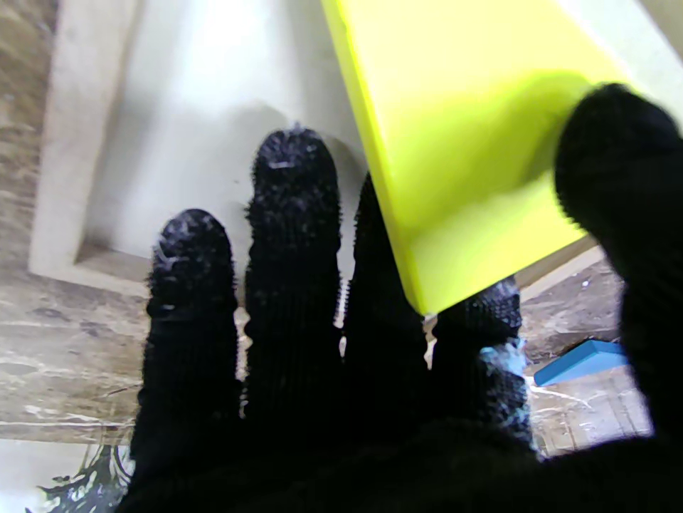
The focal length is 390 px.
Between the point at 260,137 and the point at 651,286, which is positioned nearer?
the point at 651,286

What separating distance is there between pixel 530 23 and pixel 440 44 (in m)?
0.021

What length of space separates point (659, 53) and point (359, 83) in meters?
0.073

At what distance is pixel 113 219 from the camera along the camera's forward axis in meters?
0.119

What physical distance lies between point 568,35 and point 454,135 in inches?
1.32

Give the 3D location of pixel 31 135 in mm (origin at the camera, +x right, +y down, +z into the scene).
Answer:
(-78, -31, 100)

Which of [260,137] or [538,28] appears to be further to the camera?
[260,137]

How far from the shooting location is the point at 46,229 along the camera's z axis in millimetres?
109

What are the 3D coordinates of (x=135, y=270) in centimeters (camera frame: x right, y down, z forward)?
(-6.9, 0.5, 13.2)

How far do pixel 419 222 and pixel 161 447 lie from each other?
0.072m

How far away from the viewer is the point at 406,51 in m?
0.074

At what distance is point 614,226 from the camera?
0.189 feet

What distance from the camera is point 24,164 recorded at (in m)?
0.106

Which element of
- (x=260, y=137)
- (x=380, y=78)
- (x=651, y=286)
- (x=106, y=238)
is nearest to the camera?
(x=651, y=286)

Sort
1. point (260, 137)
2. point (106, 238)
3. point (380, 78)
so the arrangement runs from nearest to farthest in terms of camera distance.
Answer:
point (380, 78) < point (260, 137) < point (106, 238)

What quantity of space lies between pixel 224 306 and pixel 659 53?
0.396 ft

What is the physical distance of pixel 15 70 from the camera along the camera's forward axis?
8.7 centimetres

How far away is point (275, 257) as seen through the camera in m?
0.089

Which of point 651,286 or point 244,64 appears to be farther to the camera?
point 244,64

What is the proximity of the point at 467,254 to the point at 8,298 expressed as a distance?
17.4 centimetres

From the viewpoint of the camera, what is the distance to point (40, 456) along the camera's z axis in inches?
11.06

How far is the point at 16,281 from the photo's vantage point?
5.80 inches

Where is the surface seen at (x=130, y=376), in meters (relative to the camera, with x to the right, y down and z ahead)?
(-0.116, 0.066, 0.218)
